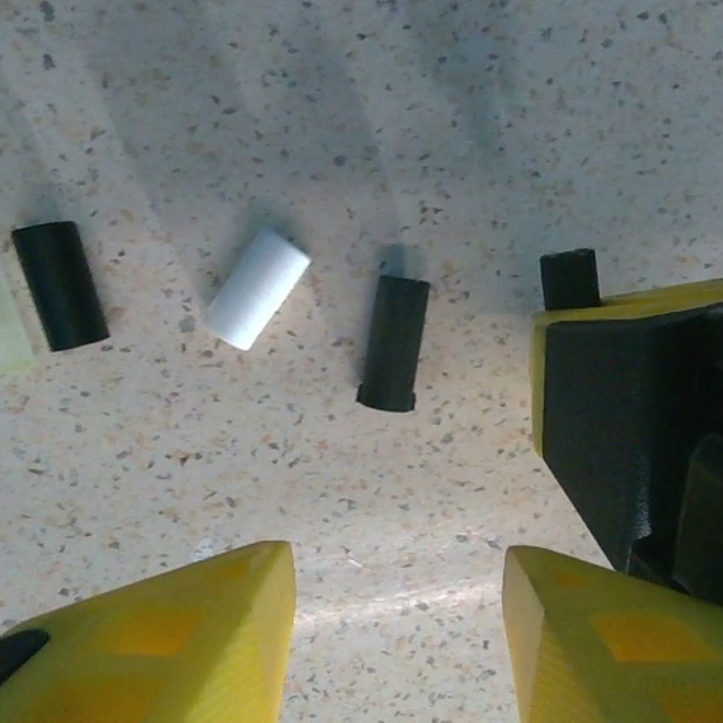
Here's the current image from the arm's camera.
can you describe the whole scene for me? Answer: a few small black and white cylinders are lying on a pale speckled surface. two yellow gripper fingers reach in from the bottom, and a bulky black and yellow object sits at the right edge. there's also a bit of something pale green at the left edge.
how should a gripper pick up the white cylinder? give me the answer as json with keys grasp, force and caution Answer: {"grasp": "close the fingers on its two long sides, lined up across its length", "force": "gentle but firm", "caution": "it's round, so it could roll if nudged"}
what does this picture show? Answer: it's a close view from a gripper with yellow fingers, looking at some small cylindrical pieces on a speckled surface.
Quick check: width of the object at (258, 291)? Answer: 1.6 cm
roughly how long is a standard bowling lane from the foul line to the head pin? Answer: about 18 metres (60 feet)
how long is the object at (258, 291) actually, not in the image Answer: 3.1 cm
